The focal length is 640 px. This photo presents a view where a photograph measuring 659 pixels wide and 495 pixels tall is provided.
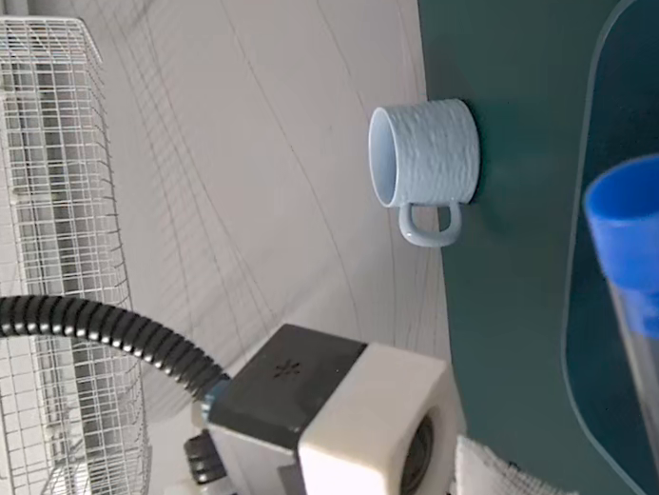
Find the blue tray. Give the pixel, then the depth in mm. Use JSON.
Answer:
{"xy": [592, 116], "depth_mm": 328}

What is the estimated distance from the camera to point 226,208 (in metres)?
0.72

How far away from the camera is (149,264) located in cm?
70.5

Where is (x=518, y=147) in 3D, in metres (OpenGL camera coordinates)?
(0.166, 0.081, -0.533)

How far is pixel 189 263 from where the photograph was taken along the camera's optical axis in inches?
27.99

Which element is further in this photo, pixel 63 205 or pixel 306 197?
pixel 306 197

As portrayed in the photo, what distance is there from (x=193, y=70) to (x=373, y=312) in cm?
30.6

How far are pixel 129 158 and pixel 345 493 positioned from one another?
619 mm

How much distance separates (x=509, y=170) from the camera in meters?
0.55

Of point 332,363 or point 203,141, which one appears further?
point 203,141

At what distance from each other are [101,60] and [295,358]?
61.7cm

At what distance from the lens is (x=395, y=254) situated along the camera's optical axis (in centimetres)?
74.8

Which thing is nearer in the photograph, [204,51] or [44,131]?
[44,131]

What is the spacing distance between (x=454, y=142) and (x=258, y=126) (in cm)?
22.9

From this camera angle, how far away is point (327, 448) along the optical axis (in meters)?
0.13

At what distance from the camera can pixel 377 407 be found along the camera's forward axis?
132mm

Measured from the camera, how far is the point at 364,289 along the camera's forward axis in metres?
0.74

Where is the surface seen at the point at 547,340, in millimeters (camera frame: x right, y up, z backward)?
(185, -73, -511)
